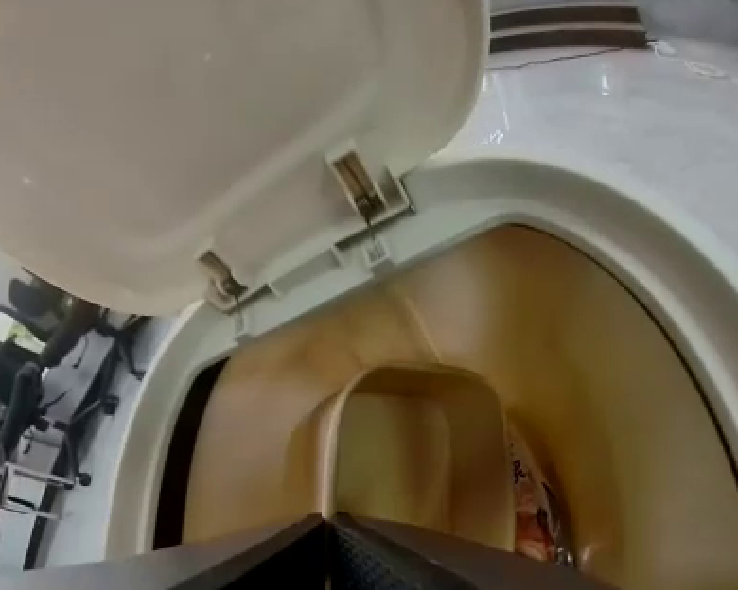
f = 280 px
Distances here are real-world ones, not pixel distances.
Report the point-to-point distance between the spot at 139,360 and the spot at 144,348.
About 7 cm
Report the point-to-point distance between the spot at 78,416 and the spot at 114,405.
About 30 cm
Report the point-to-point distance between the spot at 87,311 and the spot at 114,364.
About 43 cm
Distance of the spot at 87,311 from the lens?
About 84 cm
